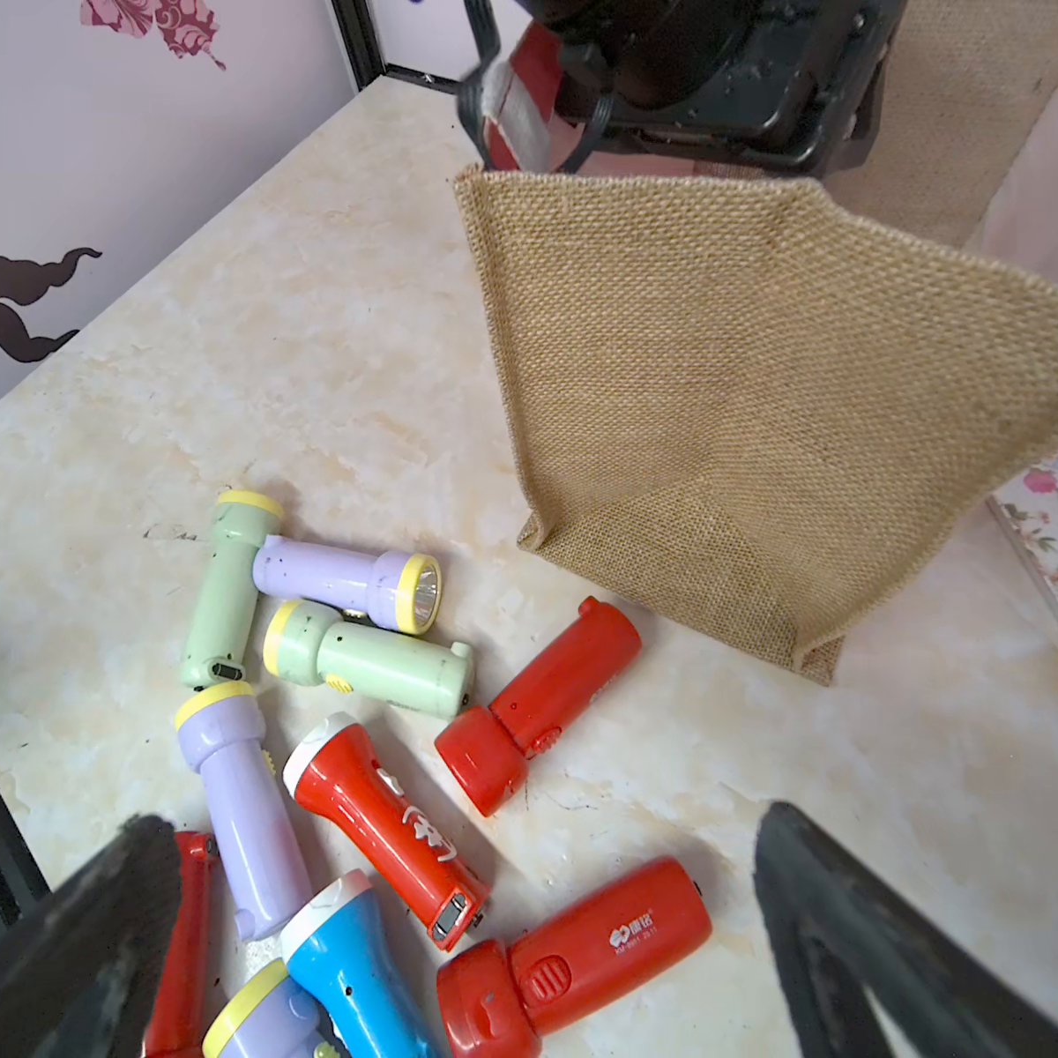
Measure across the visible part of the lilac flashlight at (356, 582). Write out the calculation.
True size ~ 12.3 cm
Edges: (254, 562), (439, 599)
Apparent size = sqrt((439 - 254)**2 + (599 - 562)**2) = 189 px
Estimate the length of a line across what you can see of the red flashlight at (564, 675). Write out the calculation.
True size ~ 12.0 cm
Edges: (459, 781), (624, 616)
Apparent size = sqrt((624 - 459)**2 + (781 - 616)**2) = 233 px
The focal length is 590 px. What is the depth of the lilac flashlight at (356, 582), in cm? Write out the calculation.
Distance from the camera = focal length * true size / apparent size = 590 * 12.3 / 189 = 38.4 cm
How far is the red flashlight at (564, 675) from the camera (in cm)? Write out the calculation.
Distance from the camera = focal length * true size / apparent size = 590 * 12.0 / 233 = 30.4 cm
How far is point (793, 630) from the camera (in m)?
0.317
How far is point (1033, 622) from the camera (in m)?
0.316
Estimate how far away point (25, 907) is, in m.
0.346
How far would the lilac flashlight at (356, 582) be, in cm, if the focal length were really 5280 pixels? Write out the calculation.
Distance from the camera = focal length * true size / apparent size = 5280 * 12.3 / 189 = 343.6 cm
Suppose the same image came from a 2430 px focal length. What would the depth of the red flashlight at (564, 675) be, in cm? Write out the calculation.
Distance from the camera = focal length * true size / apparent size = 2430 * 12.0 / 233 = 125.2 cm
